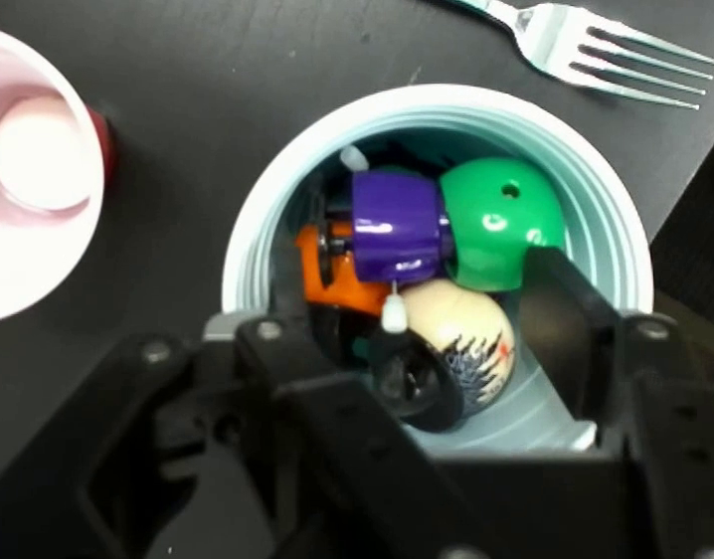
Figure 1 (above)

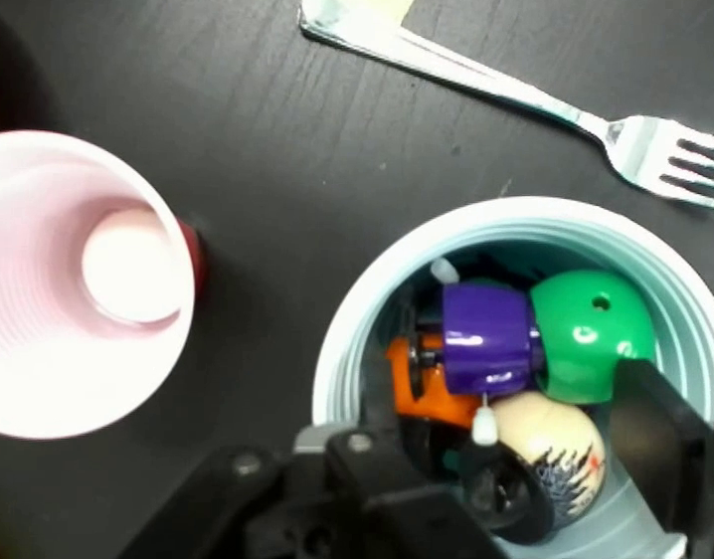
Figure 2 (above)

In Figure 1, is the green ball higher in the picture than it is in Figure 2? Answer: yes
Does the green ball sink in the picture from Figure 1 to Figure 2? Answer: yes
